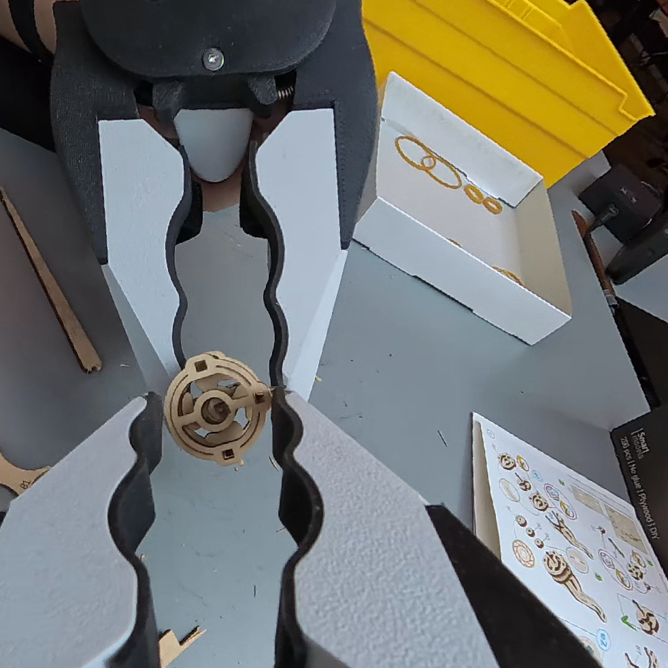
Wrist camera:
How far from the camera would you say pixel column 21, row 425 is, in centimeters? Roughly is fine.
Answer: 19 centimeters
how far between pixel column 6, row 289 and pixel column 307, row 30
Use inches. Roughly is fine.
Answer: 6 inches
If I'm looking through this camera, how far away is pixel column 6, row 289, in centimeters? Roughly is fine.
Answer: 22 centimeters
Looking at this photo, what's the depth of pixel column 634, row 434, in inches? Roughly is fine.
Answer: 17 inches
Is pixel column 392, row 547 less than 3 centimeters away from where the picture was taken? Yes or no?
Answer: no
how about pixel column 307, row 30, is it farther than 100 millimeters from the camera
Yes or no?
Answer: yes
